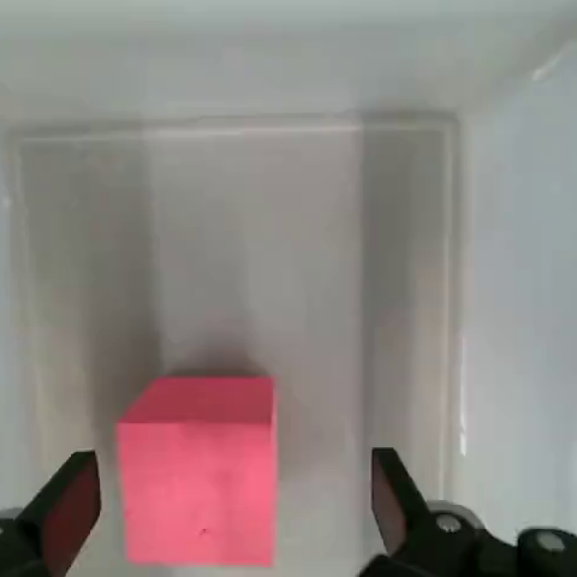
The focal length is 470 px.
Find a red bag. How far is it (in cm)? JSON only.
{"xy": [200, 467], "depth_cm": 17.2}
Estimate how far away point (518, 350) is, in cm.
17.9
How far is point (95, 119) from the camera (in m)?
0.214
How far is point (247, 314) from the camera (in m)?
0.230
